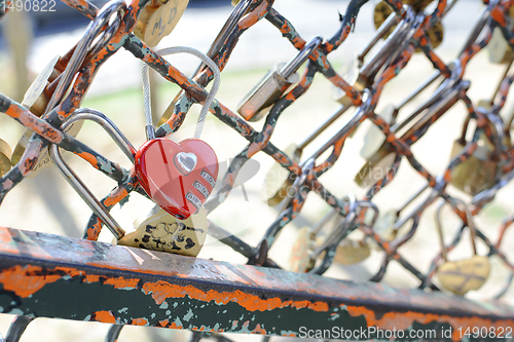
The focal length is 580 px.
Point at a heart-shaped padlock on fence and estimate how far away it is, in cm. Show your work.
Position in the image: (180, 159)
Edges: (178, 219), (180, 46)
Apparent size = sqrt((180 - 178)**2 + (219 - 46)**2) = 173 px
Actual size ~ 8.1 cm
Distance from the camera = focal length * actual size / apparent size = 580 * 8.1 / 173 = 27.2 cm
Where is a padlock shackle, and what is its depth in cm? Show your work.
Position in the image: (77, 180)
Edges: (86, 109), (116, 238)
Apparent size = sqrt((116 - 86)**2 + (238 - 109)**2) = 132 px
Actual size ~ 6.2 cm
Distance from the camera = focal length * actual size / apparent size = 580 * 6.2 / 132 = 27.2 cm
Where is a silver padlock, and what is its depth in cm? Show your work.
Position in the image: (274, 84)
Edges: (243, 116), (320, 37)
Apparent size = sqrt((320 - 243)**2 + (116 - 37)**2) = 110 px
Actual size ~ 5.9 cm
Distance from the camera = focal length * actual size / apparent size = 580 * 5.9 / 110 = 31.1 cm
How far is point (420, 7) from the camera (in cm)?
35.4
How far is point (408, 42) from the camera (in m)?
0.35
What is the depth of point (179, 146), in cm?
27.5
